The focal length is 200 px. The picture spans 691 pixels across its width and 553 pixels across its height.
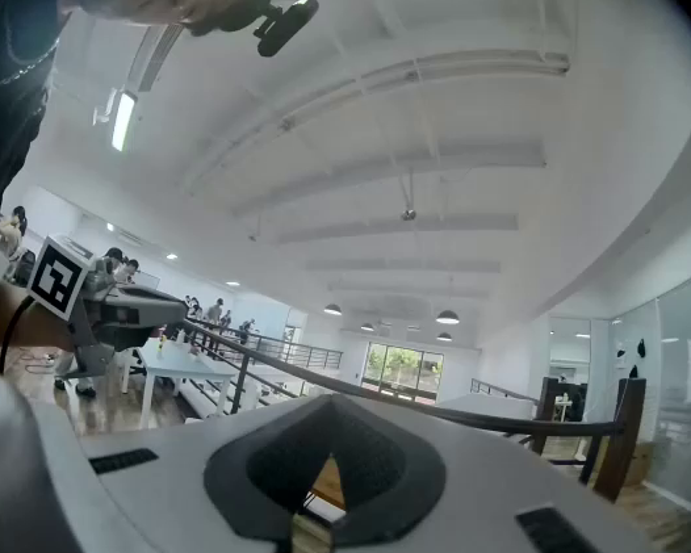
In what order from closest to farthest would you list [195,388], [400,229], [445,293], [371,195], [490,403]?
1. [490,403]
2. [195,388]
3. [371,195]
4. [400,229]
5. [445,293]

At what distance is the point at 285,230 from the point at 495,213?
489.7cm

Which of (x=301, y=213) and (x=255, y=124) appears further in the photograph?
(x=301, y=213)

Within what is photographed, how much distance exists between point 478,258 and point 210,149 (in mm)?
5812

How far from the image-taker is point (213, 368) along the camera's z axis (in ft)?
5.088

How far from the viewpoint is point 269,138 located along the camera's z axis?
225.6 cm

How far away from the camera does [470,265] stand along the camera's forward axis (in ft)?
15.045

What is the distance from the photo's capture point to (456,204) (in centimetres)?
316.5

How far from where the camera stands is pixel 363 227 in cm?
448.4

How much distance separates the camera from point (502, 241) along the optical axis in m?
3.527

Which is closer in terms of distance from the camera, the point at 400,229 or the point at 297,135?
the point at 297,135

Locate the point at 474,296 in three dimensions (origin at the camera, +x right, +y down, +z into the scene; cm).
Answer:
(401.8, 53.9, 557.5)

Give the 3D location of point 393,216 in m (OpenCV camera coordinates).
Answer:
(0.968, -1.225, 3.925)

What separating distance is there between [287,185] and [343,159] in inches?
51.24

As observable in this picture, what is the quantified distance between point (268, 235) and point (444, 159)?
15.947 ft

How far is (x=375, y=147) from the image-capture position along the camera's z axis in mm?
2560

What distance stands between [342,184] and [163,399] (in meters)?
4.105

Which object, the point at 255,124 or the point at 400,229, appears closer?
the point at 255,124

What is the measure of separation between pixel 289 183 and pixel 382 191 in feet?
5.595

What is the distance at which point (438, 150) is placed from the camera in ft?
7.440

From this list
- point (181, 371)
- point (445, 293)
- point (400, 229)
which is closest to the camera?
point (181, 371)

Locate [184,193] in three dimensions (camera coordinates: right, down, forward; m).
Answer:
(-3.571, -1.967, 3.556)

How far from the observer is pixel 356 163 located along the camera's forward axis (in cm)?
288.2
